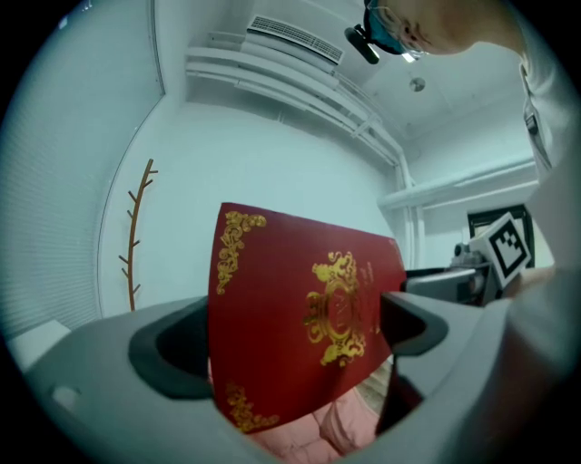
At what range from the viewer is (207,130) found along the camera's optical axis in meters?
0.966

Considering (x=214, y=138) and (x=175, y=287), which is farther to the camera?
(x=214, y=138)

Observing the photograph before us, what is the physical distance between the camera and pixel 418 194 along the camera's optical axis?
1.253 m

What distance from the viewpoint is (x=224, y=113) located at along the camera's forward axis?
104.4 centimetres

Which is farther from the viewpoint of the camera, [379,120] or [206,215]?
[379,120]

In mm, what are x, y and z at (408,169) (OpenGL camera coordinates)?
(1758, 939, -1625)

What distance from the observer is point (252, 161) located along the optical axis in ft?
3.682

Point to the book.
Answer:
[300,318]

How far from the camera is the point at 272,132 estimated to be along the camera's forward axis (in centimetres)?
123.9

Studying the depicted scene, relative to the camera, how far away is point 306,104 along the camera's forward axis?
1127 millimetres

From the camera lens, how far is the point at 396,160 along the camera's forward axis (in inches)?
64.90

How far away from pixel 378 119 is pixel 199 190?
218.6 centimetres

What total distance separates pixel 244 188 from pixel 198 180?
0.381 meters

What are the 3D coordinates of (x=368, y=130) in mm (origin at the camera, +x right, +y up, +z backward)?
(953, 1281, -1405)

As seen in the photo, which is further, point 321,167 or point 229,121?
point 321,167

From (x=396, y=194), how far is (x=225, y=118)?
2184 mm

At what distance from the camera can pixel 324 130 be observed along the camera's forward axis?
1558 mm

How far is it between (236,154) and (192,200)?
0.545 meters
